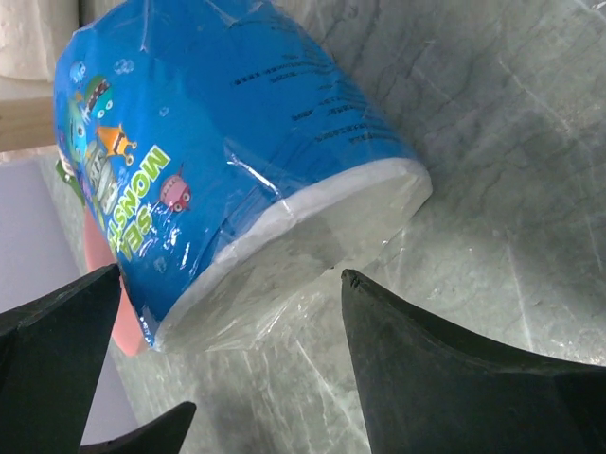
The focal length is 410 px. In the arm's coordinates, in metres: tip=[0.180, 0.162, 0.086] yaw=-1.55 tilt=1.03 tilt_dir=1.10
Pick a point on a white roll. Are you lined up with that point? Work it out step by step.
White roll: at (23, 28)
Spot straight below the gripper: (228, 276)
Error right in the image ≈ -0.362 m
Error up in the image ≈ 0.080 m
Image right, in the arm's axes = (cos(yaw), sin(yaw)) = (cos(-1.55), sin(-1.55)) = (0.021, -1.000)
Image up, in the arm's axes = (-sin(yaw), cos(yaw)) = (1.000, 0.021)
Move = error right · image right + error up · image up = -0.362 · (0.021, -1.000) + 0.080 · (1.000, 0.021) = (0.072, 0.364) m
New position = tip + move = (0.180, 0.162) + (0.072, 0.364) = (0.252, 0.526) m
Length of the move = √(0.072² + 0.364²) = 0.371 m
Lined up (within 0.02 m)? 0.371 ≥ 0.02, so no
